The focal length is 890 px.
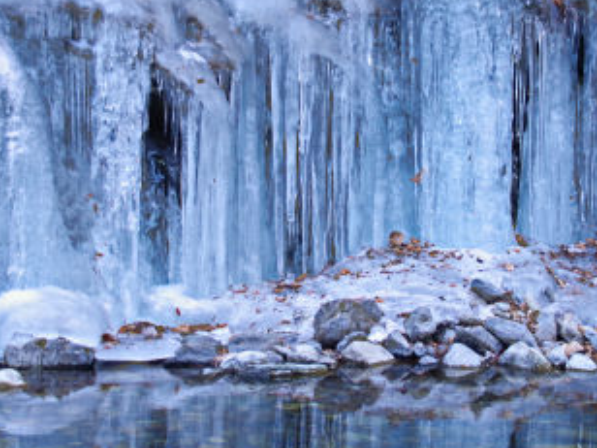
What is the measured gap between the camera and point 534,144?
11.6 meters

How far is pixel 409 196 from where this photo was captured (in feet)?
38.1

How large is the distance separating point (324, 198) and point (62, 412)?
5.40 m

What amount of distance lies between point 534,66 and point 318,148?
10.4ft

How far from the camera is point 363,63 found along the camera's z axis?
11.4 m

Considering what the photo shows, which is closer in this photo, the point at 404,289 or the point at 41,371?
the point at 41,371

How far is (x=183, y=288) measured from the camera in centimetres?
953

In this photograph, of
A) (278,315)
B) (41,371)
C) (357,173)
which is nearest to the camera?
(41,371)

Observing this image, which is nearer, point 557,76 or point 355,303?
point 355,303

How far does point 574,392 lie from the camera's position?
6.72m

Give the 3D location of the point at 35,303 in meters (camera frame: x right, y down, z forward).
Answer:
(-2.37, 0.71, 8.20)

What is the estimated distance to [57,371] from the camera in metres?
7.45

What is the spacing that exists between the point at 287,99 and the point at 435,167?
219 cm

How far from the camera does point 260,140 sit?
1041 centimetres

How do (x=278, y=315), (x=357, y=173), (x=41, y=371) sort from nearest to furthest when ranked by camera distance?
1. (x=41, y=371)
2. (x=278, y=315)
3. (x=357, y=173)

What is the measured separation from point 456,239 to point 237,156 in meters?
2.93

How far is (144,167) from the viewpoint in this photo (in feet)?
33.4

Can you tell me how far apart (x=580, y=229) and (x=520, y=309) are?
345 centimetres

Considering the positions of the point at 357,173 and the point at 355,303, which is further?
the point at 357,173

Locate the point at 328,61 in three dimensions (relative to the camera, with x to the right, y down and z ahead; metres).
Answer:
(0.37, -1.99, 10.74)

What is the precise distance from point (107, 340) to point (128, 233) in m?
1.25

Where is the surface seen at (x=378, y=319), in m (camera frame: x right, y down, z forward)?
(0.76, 0.89, 8.47)

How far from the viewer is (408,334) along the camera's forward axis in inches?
329
